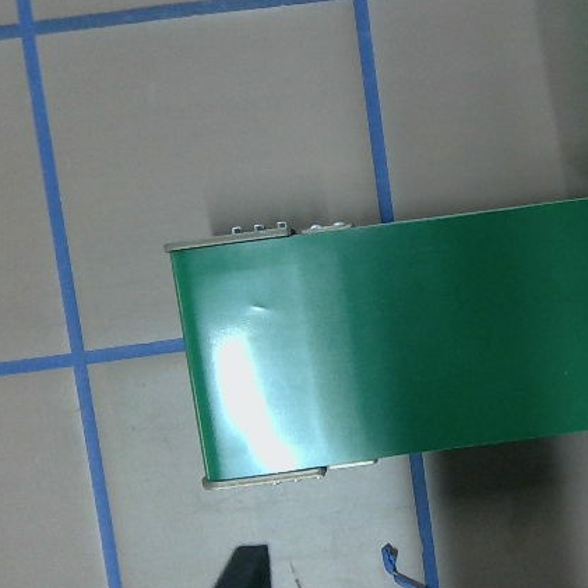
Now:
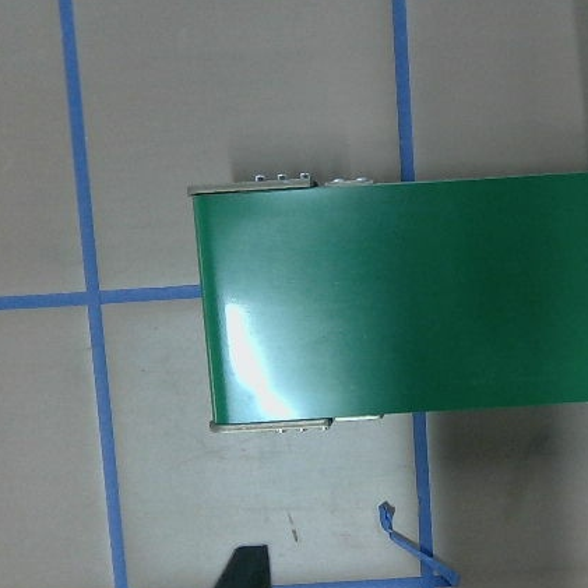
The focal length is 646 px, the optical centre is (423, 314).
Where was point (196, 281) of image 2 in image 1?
[180, 335]
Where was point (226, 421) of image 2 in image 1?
[219, 477]
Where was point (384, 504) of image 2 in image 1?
[387, 547]
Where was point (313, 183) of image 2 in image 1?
[291, 231]
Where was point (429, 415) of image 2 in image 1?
[426, 455]
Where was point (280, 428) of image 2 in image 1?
[274, 480]
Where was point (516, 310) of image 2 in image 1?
[503, 344]
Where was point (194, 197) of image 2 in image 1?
[172, 254]
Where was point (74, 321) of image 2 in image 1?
[61, 384]
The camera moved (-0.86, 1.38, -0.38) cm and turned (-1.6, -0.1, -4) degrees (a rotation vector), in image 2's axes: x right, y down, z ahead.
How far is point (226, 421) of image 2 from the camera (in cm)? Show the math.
Same point in image 1: (219, 477)
Lens distortion: small
Corrected for the turn = (219, 477) rotated by (1.6, 0.1, 4) degrees = (211, 443)
Disparity in y = 443 − 421 = 22 px
Pixels from centre = 443 − 314 = 129 px
Depth = (focal length × move down − pixels from centre × move ahead) ÷ disparity = (646 × 1.38 − 129 × (-0.38)) ÷ 22 = (891.48 − (-49.02)) ÷ 22 = 940.5 ÷ 22 = 42.8 cm
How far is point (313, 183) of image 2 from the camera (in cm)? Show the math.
Same point in image 1: (291, 231)
Lens distortion: small
Corrected for the turn = (291, 231) rotated by (1.6, 0.1, 4) degrees = (298, 204)
Disparity in y = 204 − 183 = 21 px
Pixels from centre = 204 − 314 = -110 px
Depth = (focal length × move down − pixels from centre × move ahead) ÷ disparity = (646 × 1.38 − (-110) × (-0.38)) ÷ 21 = (891.48 − 41.8) ÷ 21 = 849.68 ÷ 21 = 40.5 cm
